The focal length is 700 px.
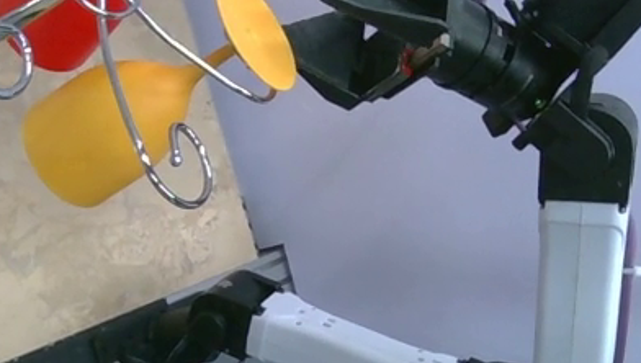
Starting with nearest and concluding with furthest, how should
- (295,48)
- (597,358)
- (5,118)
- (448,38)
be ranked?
1. (448,38)
2. (295,48)
3. (597,358)
4. (5,118)

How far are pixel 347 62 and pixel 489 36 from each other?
0.091 meters

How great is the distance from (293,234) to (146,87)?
591 millimetres

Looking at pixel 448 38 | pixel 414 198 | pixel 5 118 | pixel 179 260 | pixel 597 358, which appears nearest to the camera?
pixel 448 38

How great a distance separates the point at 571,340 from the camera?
0.536 m

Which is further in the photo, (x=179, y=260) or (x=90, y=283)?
(x=179, y=260)

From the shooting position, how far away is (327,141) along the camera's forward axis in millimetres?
961

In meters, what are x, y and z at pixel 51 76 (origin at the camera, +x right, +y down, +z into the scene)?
(-0.282, -0.111, 0.720)

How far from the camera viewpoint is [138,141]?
422 mm

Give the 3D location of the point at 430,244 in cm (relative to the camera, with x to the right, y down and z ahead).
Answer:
(13.6, 8.2, 91.4)

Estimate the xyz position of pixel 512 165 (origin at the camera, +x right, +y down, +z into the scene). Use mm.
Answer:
(218, -15, 860)

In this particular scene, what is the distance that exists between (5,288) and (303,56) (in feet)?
1.138

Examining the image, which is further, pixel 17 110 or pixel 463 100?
pixel 463 100

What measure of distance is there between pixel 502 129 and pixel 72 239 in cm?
41.9

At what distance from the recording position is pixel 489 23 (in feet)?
1.572

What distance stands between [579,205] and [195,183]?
505 millimetres

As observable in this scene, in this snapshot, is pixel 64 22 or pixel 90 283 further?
pixel 90 283

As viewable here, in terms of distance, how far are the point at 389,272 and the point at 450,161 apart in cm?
16.6

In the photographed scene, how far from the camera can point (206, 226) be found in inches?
34.91

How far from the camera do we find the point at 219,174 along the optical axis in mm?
944

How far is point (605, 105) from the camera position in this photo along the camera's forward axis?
510 mm

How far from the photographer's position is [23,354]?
59.5cm

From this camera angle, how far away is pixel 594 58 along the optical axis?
0.484 meters
